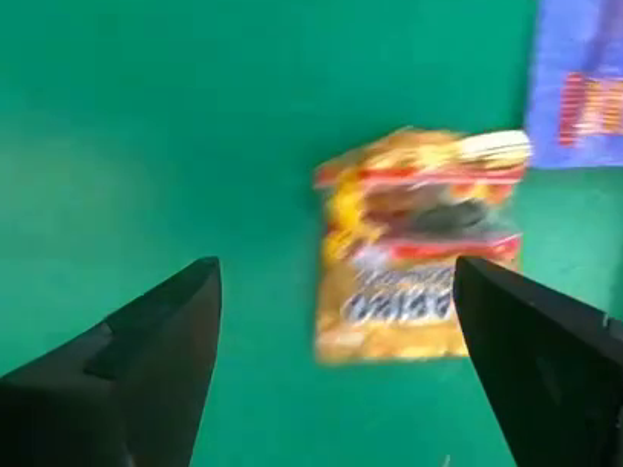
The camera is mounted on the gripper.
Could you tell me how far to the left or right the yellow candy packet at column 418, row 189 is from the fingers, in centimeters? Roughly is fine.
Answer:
3 centimeters to the right
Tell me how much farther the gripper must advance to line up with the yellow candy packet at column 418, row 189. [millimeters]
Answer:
62 millimeters
